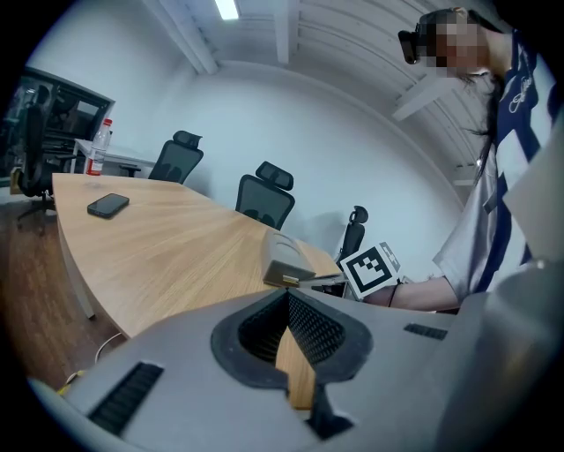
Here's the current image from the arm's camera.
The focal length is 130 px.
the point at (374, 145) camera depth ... 143.2 cm.
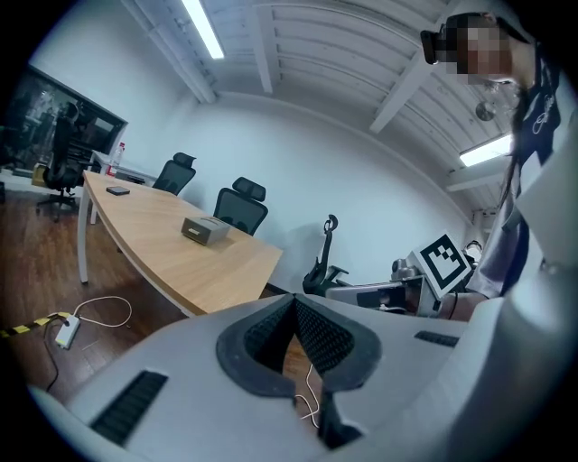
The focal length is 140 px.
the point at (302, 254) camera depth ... 178.7 cm.
